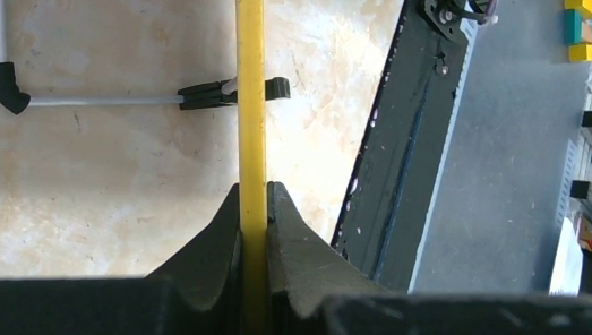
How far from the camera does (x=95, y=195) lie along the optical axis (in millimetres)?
262

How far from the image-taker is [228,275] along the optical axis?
0.268 feet

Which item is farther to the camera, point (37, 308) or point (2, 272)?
point (2, 272)

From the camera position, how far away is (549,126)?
0.75 metres

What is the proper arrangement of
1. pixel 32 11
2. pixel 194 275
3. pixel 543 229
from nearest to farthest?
pixel 194 275
pixel 32 11
pixel 543 229

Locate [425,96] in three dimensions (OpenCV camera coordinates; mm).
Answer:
(126, -70, 489)

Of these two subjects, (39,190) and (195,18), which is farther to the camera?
(195,18)

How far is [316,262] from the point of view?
0.288 ft

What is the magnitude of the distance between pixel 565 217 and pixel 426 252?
16.83 inches

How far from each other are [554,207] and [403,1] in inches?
18.77

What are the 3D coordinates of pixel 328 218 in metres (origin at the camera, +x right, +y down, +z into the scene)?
(0.025, 0.041, 0.404)

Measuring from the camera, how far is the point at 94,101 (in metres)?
0.26

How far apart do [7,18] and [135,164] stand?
10.2 centimetres

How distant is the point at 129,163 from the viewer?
0.902ft

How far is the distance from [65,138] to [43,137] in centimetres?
1.1

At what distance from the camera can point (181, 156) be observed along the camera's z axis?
0.30 m

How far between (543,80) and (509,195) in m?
0.19

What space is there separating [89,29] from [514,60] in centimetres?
56.1

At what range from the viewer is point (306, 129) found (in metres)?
0.38

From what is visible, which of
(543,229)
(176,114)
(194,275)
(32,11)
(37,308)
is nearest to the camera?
(37,308)

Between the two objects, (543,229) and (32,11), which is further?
(543,229)

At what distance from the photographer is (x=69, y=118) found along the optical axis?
248 mm

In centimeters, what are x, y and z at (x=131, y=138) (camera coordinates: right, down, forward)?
(-9.5, -1.7, 27.5)
